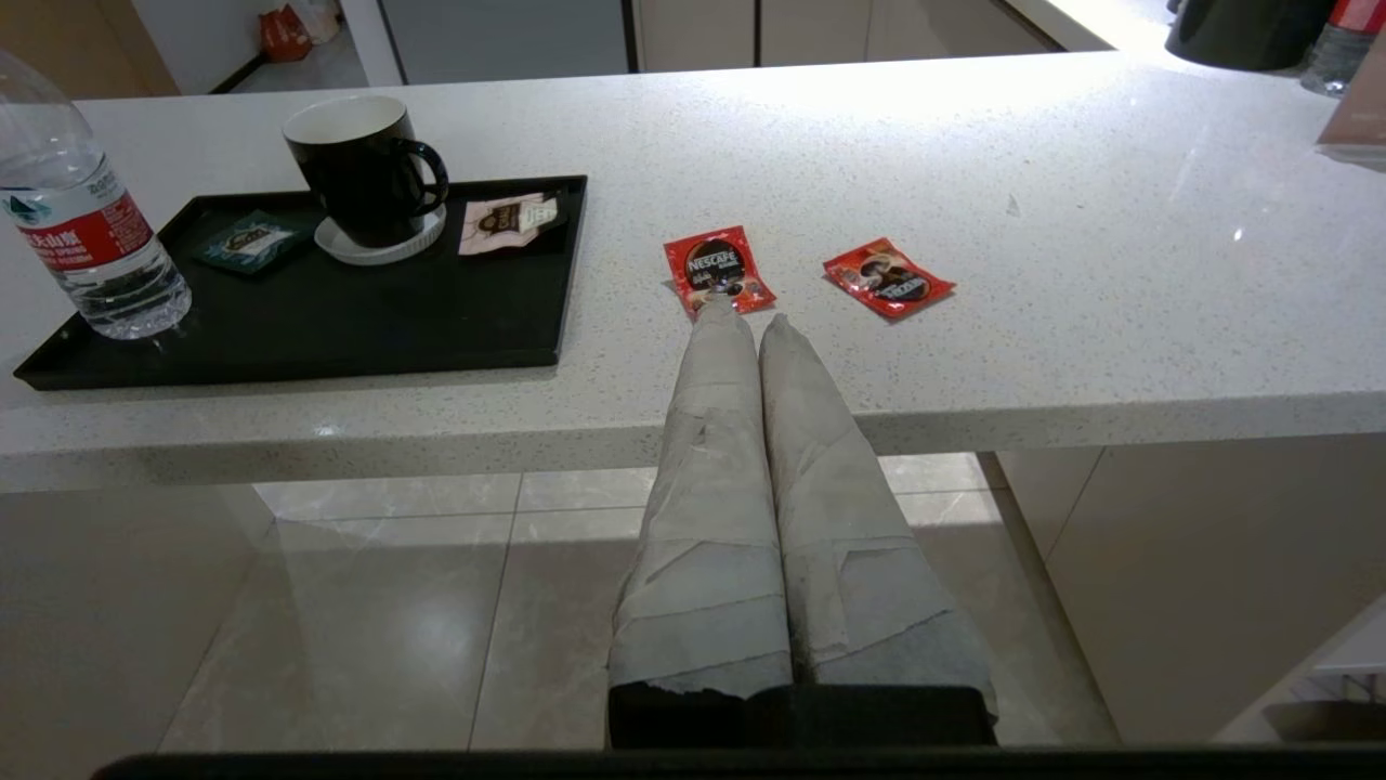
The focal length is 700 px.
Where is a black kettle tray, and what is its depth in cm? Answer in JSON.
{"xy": [319, 317], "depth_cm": 50.9}
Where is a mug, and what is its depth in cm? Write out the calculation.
Location: (358, 153)
Edges: (320, 198), (412, 135)
Size in the image = √((412 - 320)² + (198 - 135)²) = 112 px
Real size ≈ 8.5 cm
Depth = focal length · real size / size in the image = 700 · 8.5 / 112 = 53.1 cm
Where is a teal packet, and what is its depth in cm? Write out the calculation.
Location: (262, 236)
Edges: (214, 266), (287, 221)
Size in the image = √((287 - 214)² + (266 - 221)²) = 86 px
Real size ≈ 7.0 cm
Depth = focal length · real size / size in the image = 700 · 7.0 / 86 = 57.0 cm
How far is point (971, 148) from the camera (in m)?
0.68
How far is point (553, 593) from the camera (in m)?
1.30
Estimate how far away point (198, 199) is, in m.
0.62
